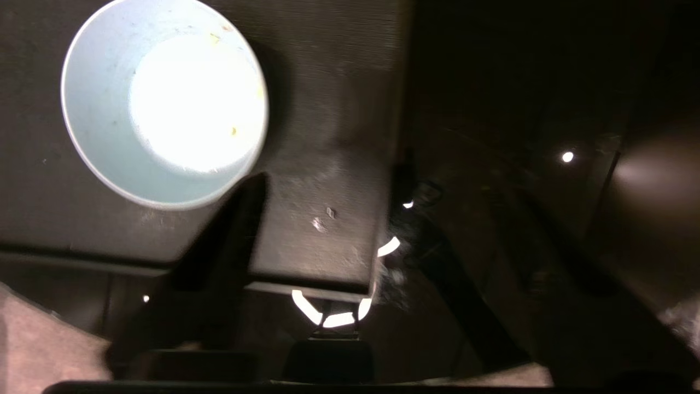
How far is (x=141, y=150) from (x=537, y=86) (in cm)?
26.0

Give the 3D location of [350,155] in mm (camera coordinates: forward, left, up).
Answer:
(230, 1, 28)

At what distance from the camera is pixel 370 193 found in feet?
0.766

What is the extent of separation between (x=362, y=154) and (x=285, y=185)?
55mm

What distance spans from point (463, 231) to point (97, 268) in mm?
261

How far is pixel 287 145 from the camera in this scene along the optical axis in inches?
9.09

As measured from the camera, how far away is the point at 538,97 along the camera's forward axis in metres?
0.222

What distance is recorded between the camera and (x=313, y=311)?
24.6 cm

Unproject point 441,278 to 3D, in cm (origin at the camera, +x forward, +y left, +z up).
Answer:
(24.2, -6.2, -5.4)

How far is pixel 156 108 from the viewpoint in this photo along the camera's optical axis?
232 millimetres

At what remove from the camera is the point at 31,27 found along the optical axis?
9.04 inches

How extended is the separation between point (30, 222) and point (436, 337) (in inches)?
11.81

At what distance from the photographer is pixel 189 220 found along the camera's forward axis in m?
0.243

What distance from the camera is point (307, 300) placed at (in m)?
0.247

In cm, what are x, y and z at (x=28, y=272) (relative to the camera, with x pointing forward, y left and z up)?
(25.9, 23.9, -5.4)

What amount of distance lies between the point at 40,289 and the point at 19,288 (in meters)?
0.016

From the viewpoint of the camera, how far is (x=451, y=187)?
23.2 cm

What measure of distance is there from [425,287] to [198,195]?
164 mm
